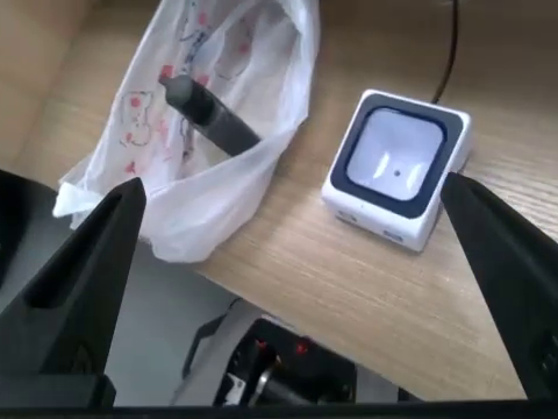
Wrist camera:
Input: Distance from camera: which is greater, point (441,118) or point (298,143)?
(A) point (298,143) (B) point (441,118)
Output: (A)
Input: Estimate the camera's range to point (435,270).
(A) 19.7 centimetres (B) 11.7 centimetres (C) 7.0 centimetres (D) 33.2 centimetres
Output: (D)
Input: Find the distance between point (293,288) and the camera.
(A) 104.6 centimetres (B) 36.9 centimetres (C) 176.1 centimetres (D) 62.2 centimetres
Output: (B)
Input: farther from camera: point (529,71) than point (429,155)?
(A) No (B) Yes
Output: (B)
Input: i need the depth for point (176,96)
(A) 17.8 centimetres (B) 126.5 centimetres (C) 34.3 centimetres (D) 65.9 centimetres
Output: (C)
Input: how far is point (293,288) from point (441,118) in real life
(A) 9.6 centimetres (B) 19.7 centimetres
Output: (B)
